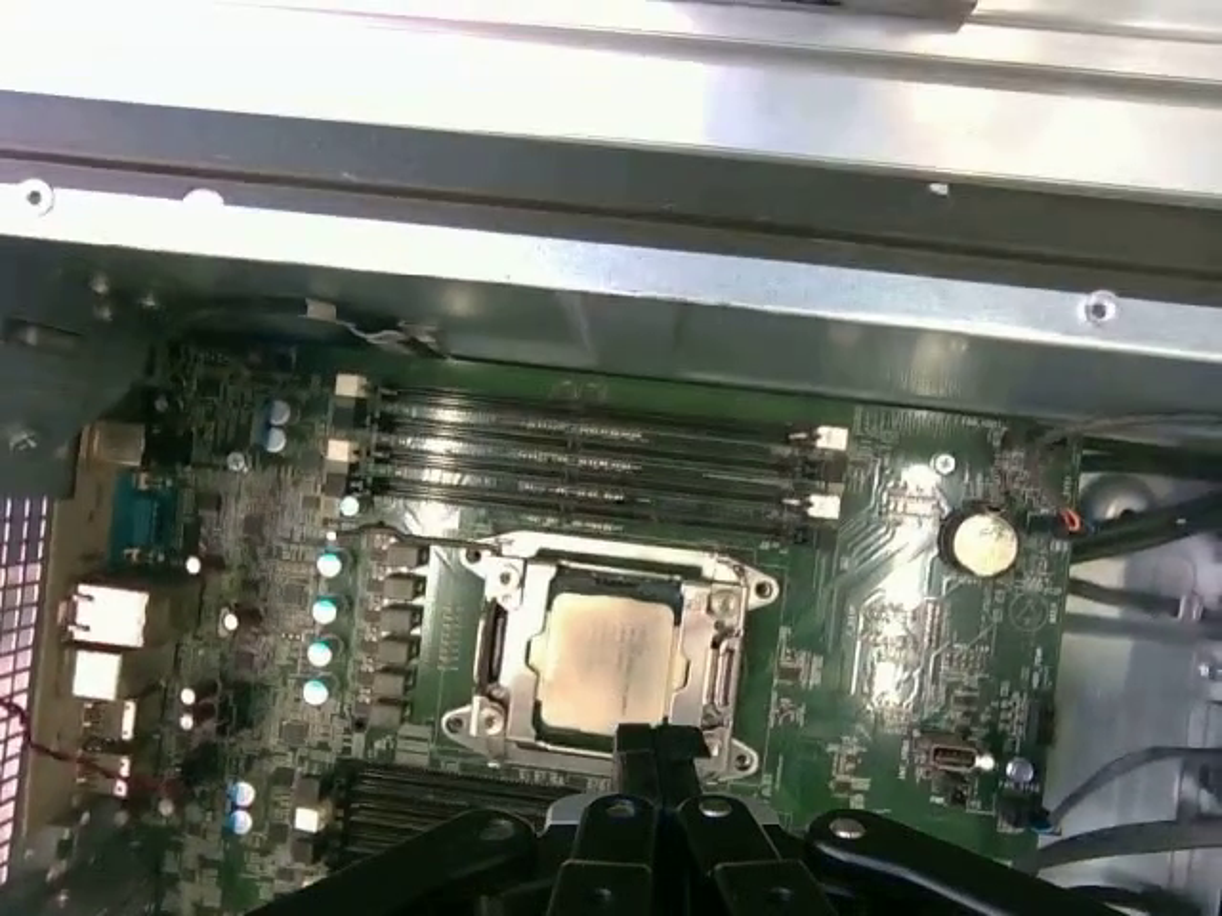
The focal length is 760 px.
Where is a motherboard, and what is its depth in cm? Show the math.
Location: (464, 567)
Edge pixels: (183, 631), (1060, 612)
Apparent size = sqrt((1060 - 183)**2 + (631 - 612)**2) = 877 px
True size ~ 28.9 cm
Depth = focal length * true size / apparent size = 760 * 28.9 / 877 = 25.0 cm
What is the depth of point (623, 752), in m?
0.15
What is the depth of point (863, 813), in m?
0.11
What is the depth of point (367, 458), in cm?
24.1
